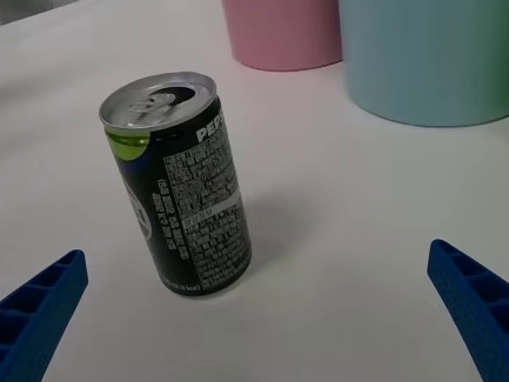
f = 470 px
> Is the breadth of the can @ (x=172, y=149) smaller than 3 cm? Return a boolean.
False
